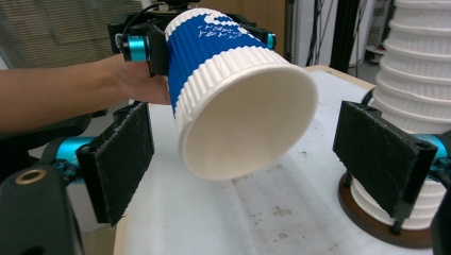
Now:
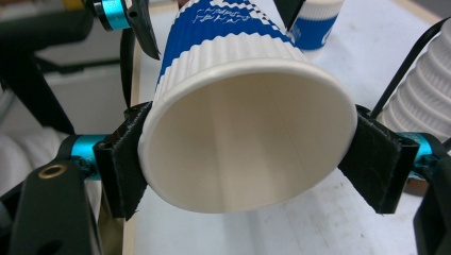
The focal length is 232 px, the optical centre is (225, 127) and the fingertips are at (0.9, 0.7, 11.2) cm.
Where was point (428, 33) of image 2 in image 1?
[366, 98]
